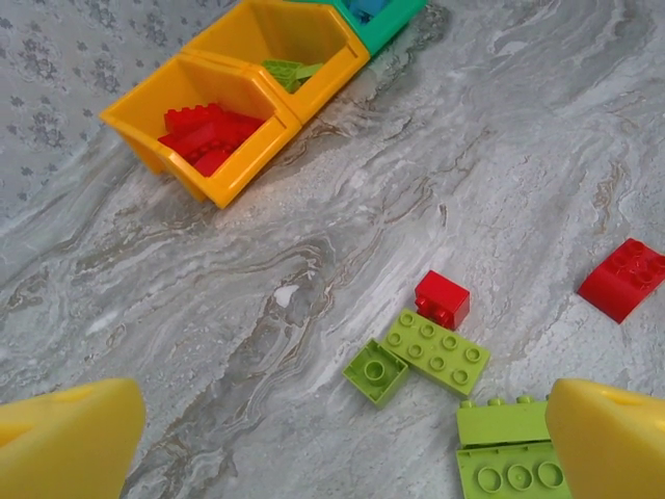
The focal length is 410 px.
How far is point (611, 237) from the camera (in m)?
0.29
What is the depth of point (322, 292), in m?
0.33
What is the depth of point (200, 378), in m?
0.32
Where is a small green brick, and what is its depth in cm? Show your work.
Location: (447, 358)
Opposite edges: (389, 329), (479, 375)
Apparent size = √((479 - 389)² + (375 - 329)²) = 101 px
True size ≈ 6.3 cm
Distance from the camera = focal length × true size / apparent size = 410 × 6.3 / 101 = 25.6 cm
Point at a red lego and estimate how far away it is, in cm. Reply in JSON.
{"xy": [631, 272], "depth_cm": 26.0}
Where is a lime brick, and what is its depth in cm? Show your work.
Location: (497, 423)
Opposite edges: (501, 399), (504, 443)
Apparent size = √((504 - 501)² + (443 - 399)²) = 44 px
True size ≈ 2.3 cm
Distance from the camera = focal length × true size / apparent size = 410 × 2.3 / 44 = 21.4 cm
